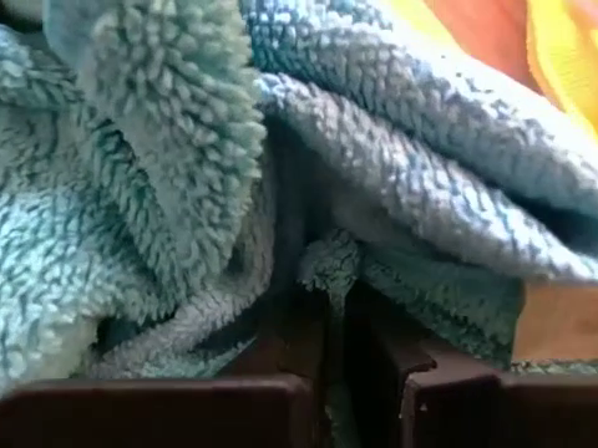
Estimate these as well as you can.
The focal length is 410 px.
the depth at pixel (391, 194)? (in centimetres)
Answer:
I'd estimate 7.0 centimetres.
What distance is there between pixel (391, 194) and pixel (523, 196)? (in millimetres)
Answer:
approx 23 millimetres
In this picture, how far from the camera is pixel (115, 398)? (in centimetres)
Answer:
3.4 centimetres or so.
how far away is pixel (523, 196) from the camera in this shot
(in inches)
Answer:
Maybe 2.8 inches.
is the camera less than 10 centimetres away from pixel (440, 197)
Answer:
Yes.
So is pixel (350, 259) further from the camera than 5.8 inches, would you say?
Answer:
No.
